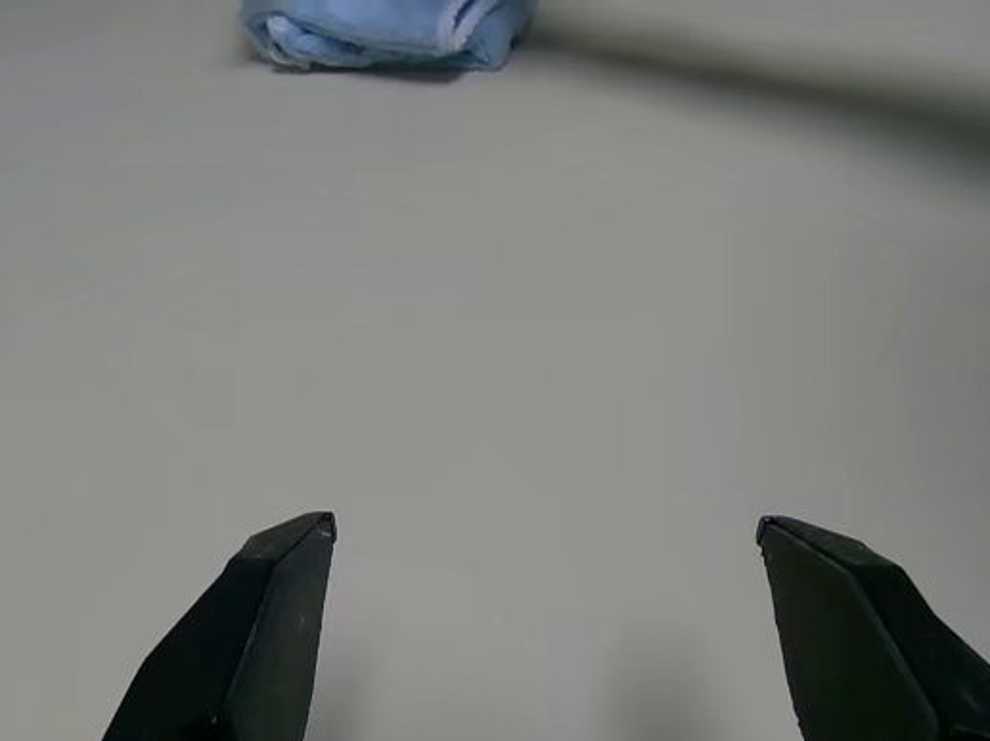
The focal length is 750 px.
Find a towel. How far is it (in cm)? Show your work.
Position in the image: (293, 33)
Endpoints: (249, 34), (517, 34)
Span in the image = 517 - 249 = 268 px
True span ≈ 16.6 cm
Distance from the camera = focal length · true span / span in the image = 750 · 16.6 / 268 = 46.5 cm
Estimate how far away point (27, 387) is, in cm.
29.1
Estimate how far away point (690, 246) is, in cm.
31.5
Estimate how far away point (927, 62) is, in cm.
41.5
